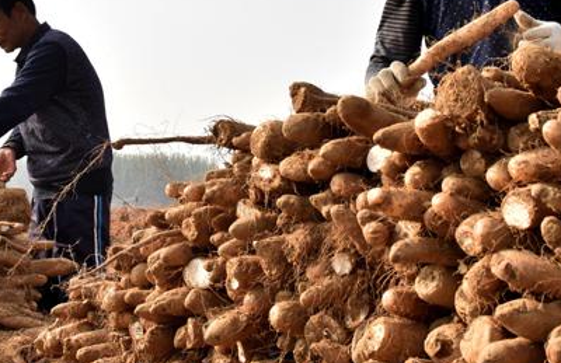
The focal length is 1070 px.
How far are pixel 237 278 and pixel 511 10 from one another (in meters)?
1.14

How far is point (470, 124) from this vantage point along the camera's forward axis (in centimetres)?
262

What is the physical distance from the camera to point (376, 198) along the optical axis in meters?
2.75

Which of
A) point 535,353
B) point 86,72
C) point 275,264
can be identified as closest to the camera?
point 535,353

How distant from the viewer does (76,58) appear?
568 cm

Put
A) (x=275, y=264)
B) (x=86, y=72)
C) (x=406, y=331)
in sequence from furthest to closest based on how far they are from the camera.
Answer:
1. (x=86, y=72)
2. (x=275, y=264)
3. (x=406, y=331)

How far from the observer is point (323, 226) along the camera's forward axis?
10.2 ft

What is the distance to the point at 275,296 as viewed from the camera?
126 inches

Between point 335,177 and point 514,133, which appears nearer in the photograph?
point 514,133

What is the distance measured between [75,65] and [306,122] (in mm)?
2817

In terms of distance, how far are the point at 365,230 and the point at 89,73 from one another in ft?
10.6

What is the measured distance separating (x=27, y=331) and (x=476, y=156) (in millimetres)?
3169

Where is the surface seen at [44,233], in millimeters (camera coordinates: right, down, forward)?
(-1299, 284, 5884)

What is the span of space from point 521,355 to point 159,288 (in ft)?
5.45

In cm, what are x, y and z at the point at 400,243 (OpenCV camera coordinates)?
(30, 15, 267)

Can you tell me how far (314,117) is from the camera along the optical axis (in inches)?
124

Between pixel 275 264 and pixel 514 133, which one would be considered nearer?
pixel 514 133

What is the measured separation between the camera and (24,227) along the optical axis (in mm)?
5734

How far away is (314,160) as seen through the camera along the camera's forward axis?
3049mm

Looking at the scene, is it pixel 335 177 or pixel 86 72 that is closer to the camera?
pixel 335 177

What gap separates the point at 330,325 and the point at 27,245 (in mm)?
3042

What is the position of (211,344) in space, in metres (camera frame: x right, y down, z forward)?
(-0.21, 0.50, 3.33)

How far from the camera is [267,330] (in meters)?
3.24
